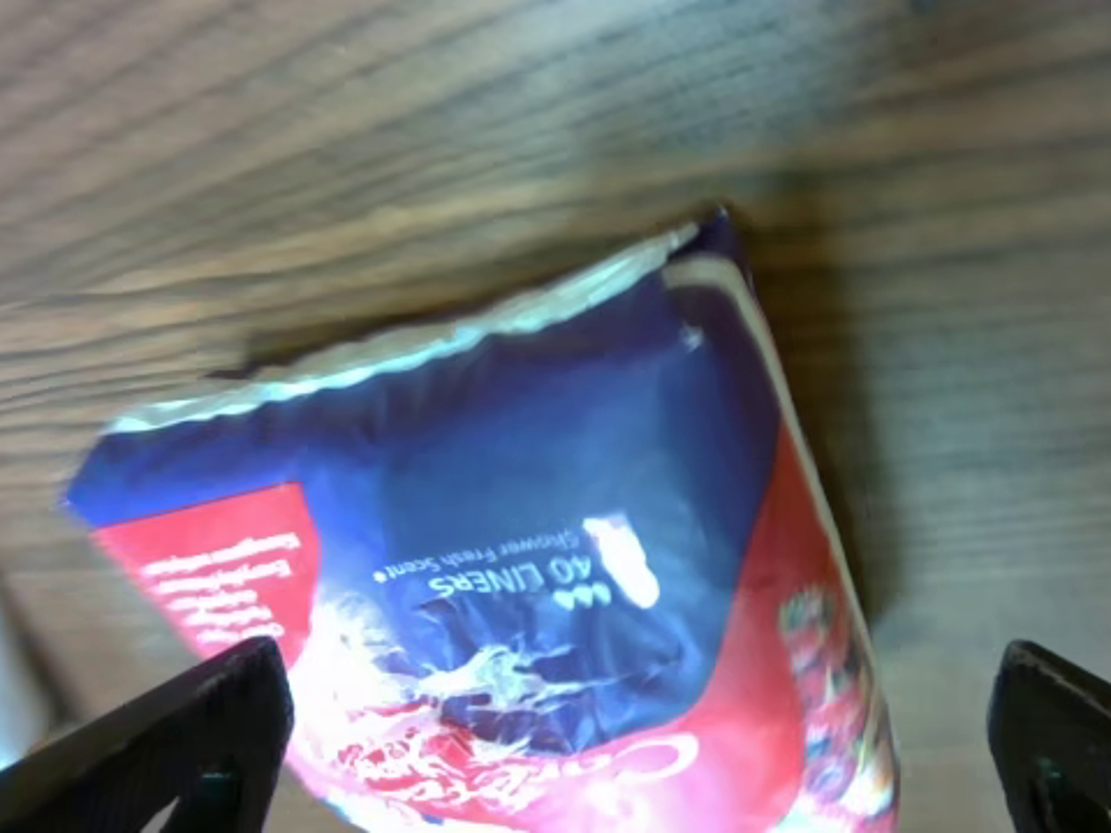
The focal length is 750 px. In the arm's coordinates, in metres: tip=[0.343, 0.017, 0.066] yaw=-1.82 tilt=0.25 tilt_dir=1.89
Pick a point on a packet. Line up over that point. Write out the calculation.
Packet: pixel (494, 505)
Going straight down, the gripper lands at: (660, 585)
Gap right in the picture ≈ -0.025 m
Gap up in the picture ≈ 0.009 m
Picture right, in the arm's axes = (cos(yaw), sin(yaw)) = (cos(-1.82), sin(-1.82)) = (-0.247, -0.969)
Picture up, in the arm's axes = (-sin(yaw), cos(yaw)) = (0.969, -0.247)
Move = gap right × picture right + gap up × picture up = -0.025 × (-0.247, -0.969) + 0.009 × (0.969, -0.247) = (0.015, 0.022) m
New position = tip + move = (0.343, 0.017) + (0.015, 0.022) = (0.358, 0.039) m
Length of the move = √(0.015² + 0.022²) = 0.027 m
Lined up before the move (within 0.02 m)? 0.027 ≥ 0.02, so no
